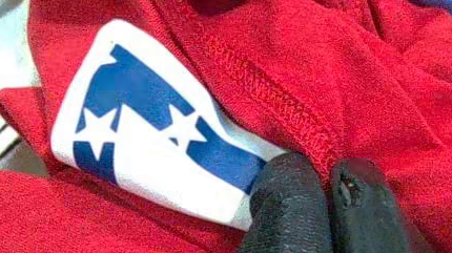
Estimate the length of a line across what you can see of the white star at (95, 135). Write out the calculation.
Actual size ~ 1.1 cm
Edges: (95, 116), (95, 159)
Size in pixels = 159 - 116 = 43 px
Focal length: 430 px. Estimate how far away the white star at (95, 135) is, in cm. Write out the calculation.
Depth = focal length * actual size / size in pixels = 430 * 1.1 / 43 = 11.0 cm
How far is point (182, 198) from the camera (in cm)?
9.9
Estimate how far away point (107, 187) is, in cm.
11.1
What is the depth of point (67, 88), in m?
0.111
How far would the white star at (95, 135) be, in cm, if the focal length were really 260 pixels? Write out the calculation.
Depth = focal length * actual size / size in pixels = 260 * 1.1 / 43 = 6.7 cm
